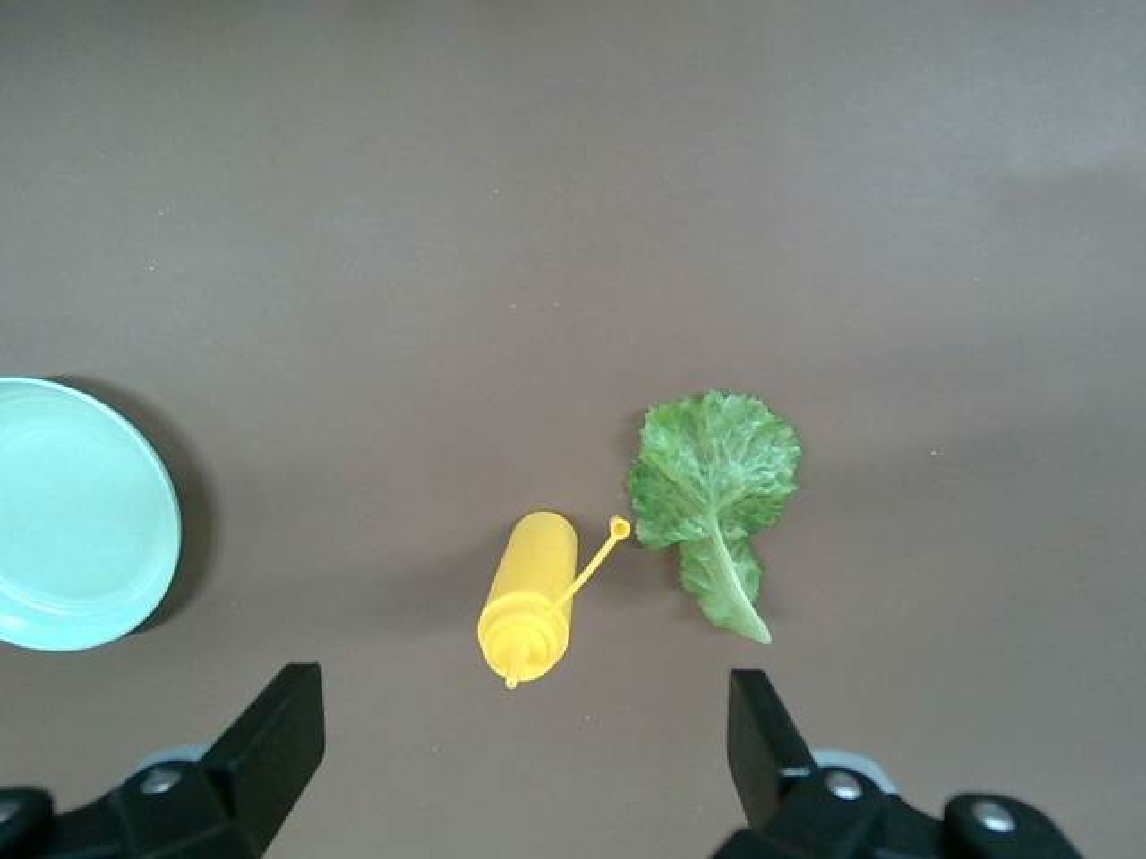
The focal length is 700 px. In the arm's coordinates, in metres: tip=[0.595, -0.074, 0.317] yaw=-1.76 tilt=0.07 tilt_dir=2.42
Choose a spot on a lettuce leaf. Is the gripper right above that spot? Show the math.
Lettuce leaf: pixel (717, 485)
Where the gripper would land: (573, 437)
Offset right in the image: about 0.095 m
Offset up in the image: about -0.029 m
Image right, in the arm's axes = (cos(yaw), sin(yaw)) = (cos(-1.76), sin(-1.76)) = (-0.188, -0.982)
Image up, in the arm's axes = (-sin(yaw), cos(yaw)) = (0.982, -0.188)
Move = offset right * image right + offset up * image up = 0.095 * (-0.188, -0.982) + (-0.029) * (0.982, -0.188) = (-0.046, -0.088) m
New position = tip + move = (0.595, -0.074) + (-0.046, -0.088) = (0.549, -0.162) m
Distance to move = sqrt((-0.046)^2 + (-0.088)^2) = 0.099 m
Lined up (within 0.02 m)? 0.099 >= 0.02, so no
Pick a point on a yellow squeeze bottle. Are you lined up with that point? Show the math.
Yellow squeeze bottle: pixel (529, 618)
Where the gripper would land: (573, 437)
Offset right in the image: about -0.018 m
Offset up in the image: about -0.065 m
Image right, in the arm's axes = (cos(yaw), sin(yaw)) = (cos(-1.76), sin(-1.76)) = (-0.188, -0.982)
Image up, in the arm's axes = (-sin(yaw), cos(yaw)) = (0.982, -0.188)
Move = offset right * image right + offset up * image up = -0.018 * (-0.188, -0.982) + (-0.065) * (0.982, -0.188) = (-0.060, 0.030) m
New position = tip + move = (0.595, -0.074) + (-0.060, 0.030) = (0.535, -0.044) m
Distance to move = sqrt((-0.060)^2 + 0.030^2) = 0.067 m
Lined up (within 0.02 m)? 0.067 >= 0.02, so no
